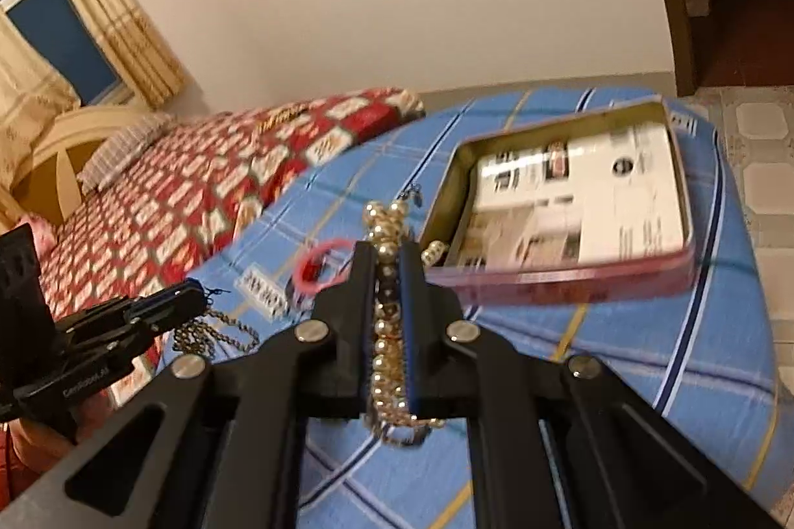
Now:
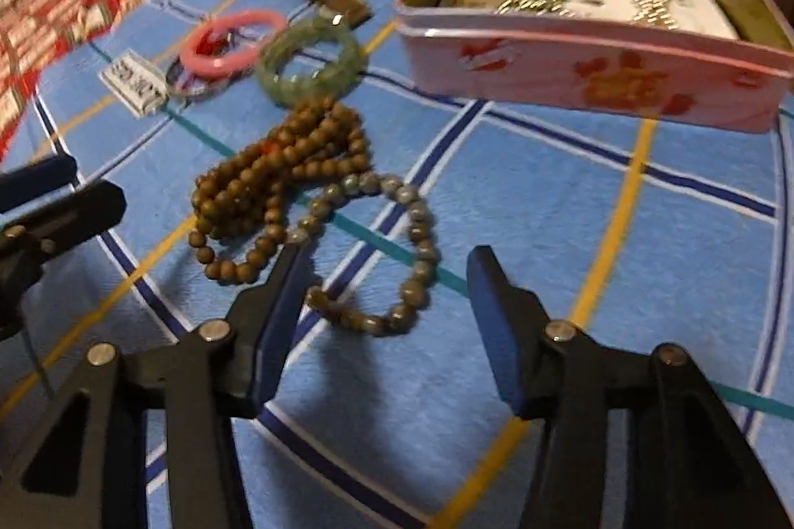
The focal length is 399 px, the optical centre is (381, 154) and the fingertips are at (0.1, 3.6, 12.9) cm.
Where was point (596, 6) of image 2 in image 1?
[568, 203]
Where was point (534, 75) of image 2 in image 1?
[499, 296]
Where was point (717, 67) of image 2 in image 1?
[613, 278]
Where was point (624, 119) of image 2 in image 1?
[565, 309]
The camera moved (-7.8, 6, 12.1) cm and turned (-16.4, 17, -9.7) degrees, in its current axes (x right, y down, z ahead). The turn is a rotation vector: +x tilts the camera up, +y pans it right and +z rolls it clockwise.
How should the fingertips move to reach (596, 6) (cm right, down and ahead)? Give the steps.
Same point in image 1: (568, 203)
Lens distortion: too large to triangulate
Estimated depth ~ 20.9 cm
Right of the camera ~ 13.3 cm
Down from the camera ~ -9.1 cm
Offset = (right, down, depth) - fingertips = (13.3, -9.1, 20.9) - (0.1, 3.6, 12.9) = (13.2, -12.7, 8.0) cm
Between the fingers? no
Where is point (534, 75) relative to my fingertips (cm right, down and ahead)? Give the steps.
Same point in image 1: (499, 296)
Lens distortion: small
Without the rotation = (499, 296) rotated by (16.4, -17, 9.7) degrees = (360, 180)
Parallax in x = 360 - 534 = -174 px
Pixels from centre = 360 - 381 = -21 px
Depth = (focal length * move right - pixels from centre * move ahead) / parallax = (399 * (-7.8) - (-21) * 12.1) / (-174) = (-3112.2 - (-254.1)) / (-174) = -2858.1 / (-174) = 16.4 cm
Right of the camera ~ 6.7 cm
Down from the camera ~ -3.5 cm
Offset = (right, down, depth) - fingertips = (6.7, -3.5, 16.4) - (0.1, 3.6, 12.9) = (6.6, -7.1, 3.5) cm
Between the fingers? no
